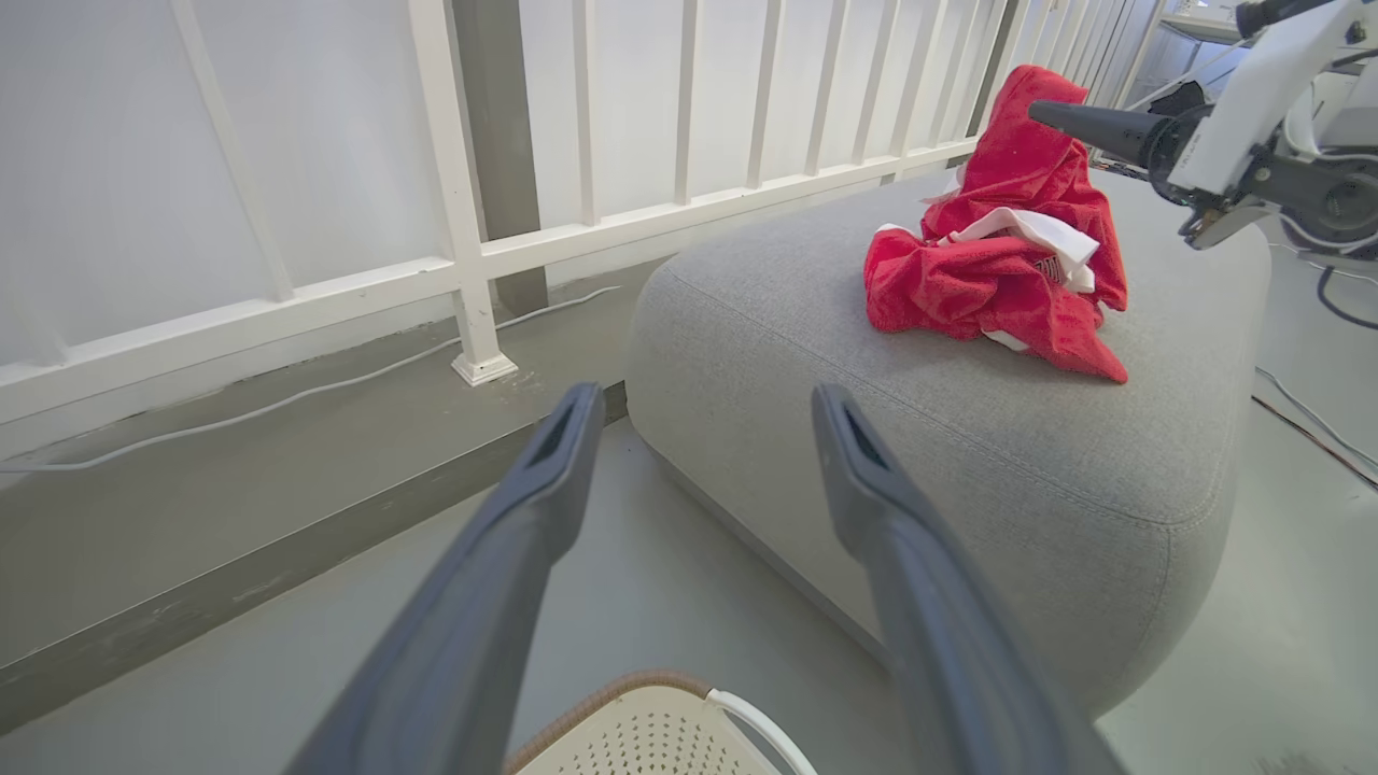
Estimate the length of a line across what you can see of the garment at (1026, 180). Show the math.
Physical size: about 20.2 cm
Edge pixels: (992, 336), (1051, 72)
Size in the image = sqrt((1051 - 992)^2 + (336 - 72)^2) = 271 px
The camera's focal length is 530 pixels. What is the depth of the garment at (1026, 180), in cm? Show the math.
Distance = focal length * physical size / size in the image = 530 * 20.2 / 271 = 39.5 cm
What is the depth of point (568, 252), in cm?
77.7
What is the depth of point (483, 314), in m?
0.725
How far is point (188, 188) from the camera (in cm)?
61.8
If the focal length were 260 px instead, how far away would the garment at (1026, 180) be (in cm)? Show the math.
Distance = focal length * physical size / size in the image = 260 * 20.2 / 271 = 19.4 cm
